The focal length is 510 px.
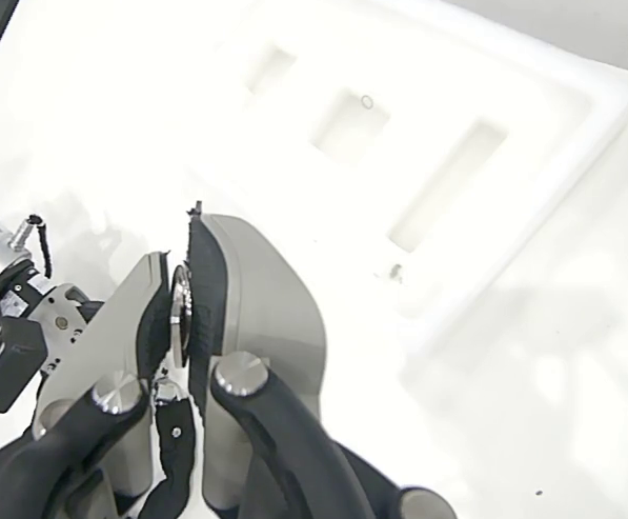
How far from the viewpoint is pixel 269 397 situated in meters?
0.08

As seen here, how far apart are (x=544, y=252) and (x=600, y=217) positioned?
0.129 feet

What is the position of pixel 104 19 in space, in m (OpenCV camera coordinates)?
(-0.243, -0.283, 0.540)

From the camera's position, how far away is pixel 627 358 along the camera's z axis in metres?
0.34

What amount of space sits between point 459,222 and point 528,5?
82.2 cm

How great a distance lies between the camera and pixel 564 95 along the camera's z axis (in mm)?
355

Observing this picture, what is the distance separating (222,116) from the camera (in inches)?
17.10

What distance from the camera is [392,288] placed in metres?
0.37

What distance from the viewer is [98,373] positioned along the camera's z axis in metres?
0.09

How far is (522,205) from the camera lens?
35.5 centimetres

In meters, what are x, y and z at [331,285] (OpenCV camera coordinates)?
(0.010, 0.019, 0.379)

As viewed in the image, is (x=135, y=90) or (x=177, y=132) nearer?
(x=177, y=132)

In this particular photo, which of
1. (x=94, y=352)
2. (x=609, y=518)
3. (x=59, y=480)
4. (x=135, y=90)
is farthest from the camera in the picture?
(x=135, y=90)

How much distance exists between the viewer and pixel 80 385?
86 mm

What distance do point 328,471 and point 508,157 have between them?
0.33 m

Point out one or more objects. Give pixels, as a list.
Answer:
- key [180,308]

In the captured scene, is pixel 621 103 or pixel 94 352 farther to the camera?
pixel 621 103

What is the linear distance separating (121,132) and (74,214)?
0.350 ft
